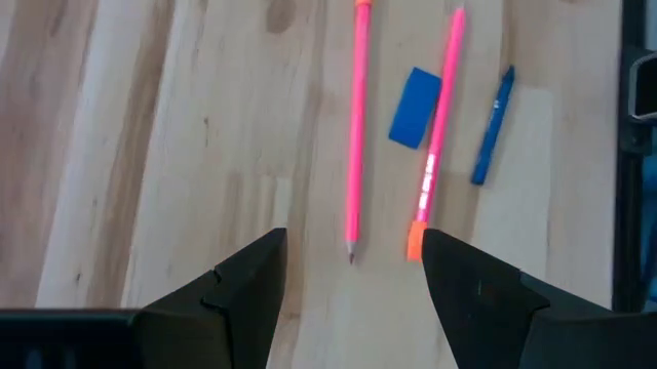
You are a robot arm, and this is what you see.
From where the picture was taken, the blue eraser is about 8.6 in away.
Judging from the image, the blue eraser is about 2.1 in long.
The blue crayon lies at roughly 8.8 in from the camera.
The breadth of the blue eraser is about 0.9 in.
